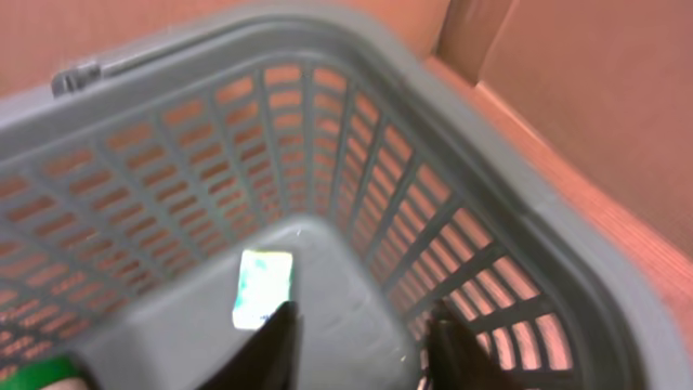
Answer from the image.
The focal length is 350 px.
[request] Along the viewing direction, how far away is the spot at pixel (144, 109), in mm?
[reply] 207 mm
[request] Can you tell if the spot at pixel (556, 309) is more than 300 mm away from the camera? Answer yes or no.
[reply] no
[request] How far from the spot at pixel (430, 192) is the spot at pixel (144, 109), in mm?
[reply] 180 mm
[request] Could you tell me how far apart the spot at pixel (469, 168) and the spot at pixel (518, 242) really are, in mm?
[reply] 44 mm
